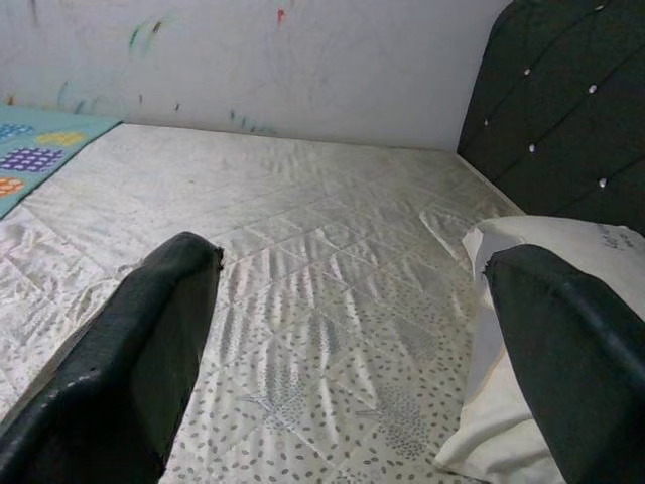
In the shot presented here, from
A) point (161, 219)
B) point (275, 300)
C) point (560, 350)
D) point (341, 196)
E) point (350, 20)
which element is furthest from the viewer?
point (350, 20)

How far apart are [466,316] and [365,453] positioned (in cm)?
33.9

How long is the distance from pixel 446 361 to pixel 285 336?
0.817 feet

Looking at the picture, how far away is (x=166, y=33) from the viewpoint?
129.6 centimetres

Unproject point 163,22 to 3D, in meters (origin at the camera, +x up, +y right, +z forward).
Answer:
(0.674, -0.490, 1.280)

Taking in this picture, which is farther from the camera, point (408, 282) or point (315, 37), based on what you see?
point (315, 37)

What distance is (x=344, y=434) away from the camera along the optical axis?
50.1 centimetres

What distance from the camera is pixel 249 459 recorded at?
0.461m

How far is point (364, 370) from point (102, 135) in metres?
1.102

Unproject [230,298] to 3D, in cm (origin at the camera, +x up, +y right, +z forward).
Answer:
(-10.0, -15.2, 68.8)

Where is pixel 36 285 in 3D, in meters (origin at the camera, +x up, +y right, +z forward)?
(-0.075, -0.460, 0.667)

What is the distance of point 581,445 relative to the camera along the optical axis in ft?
0.234

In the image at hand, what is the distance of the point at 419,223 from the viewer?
3.321 feet

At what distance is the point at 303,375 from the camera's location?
569 mm

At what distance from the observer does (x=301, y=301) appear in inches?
27.75

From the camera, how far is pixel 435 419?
53.6 cm

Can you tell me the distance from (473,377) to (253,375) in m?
0.291

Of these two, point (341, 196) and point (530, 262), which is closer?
point (530, 262)

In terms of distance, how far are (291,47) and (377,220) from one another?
711 millimetres

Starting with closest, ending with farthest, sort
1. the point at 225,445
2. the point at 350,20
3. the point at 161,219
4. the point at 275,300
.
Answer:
1. the point at 225,445
2. the point at 275,300
3. the point at 161,219
4. the point at 350,20

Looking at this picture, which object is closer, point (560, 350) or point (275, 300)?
point (560, 350)

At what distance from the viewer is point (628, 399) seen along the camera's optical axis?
6.1 centimetres

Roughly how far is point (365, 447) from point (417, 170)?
3.229 feet
